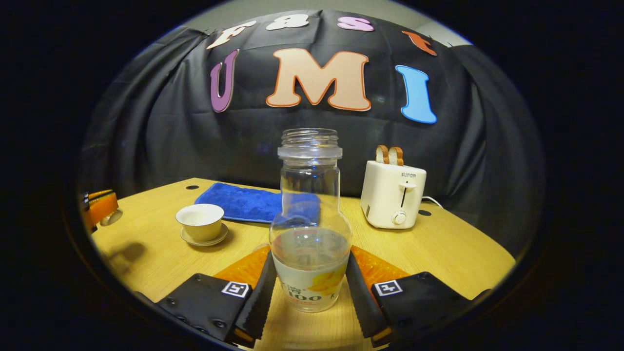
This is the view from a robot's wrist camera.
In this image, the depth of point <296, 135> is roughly 8.0 centimetres.
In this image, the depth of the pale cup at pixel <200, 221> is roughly 20.3 centimetres.
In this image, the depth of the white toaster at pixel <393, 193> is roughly 30.3 centimetres.
